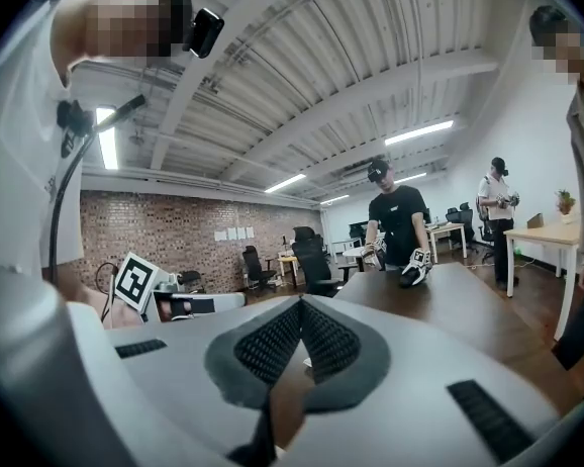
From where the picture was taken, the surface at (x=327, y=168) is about 3.6 metres away.
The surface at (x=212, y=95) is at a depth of 1.4 metres.
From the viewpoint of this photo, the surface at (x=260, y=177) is 4.1 metres away.
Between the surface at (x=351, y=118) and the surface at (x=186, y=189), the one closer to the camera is the surface at (x=351, y=118).
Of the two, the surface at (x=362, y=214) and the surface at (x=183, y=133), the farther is the surface at (x=362, y=214).
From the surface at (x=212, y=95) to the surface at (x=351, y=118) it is 2.2 metres.
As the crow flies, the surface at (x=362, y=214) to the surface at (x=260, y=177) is 3.9 metres.
